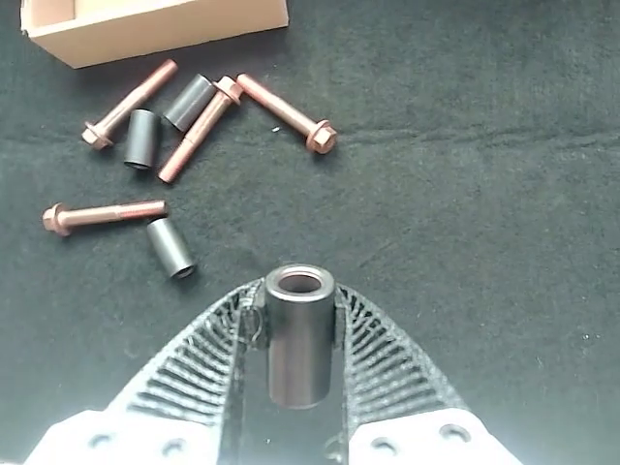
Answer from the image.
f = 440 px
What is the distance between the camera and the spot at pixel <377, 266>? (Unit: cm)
Roughly 25.7 cm from the viewpoint.
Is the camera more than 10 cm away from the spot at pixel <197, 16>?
Yes.
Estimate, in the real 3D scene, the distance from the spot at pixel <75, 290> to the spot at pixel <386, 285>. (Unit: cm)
Around 19.9 cm, point to point.
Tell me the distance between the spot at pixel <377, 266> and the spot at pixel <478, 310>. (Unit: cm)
Looks like 5.9 cm.
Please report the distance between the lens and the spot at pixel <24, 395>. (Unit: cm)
The camera is 27.8 cm from the spot at pixel <24, 395>.
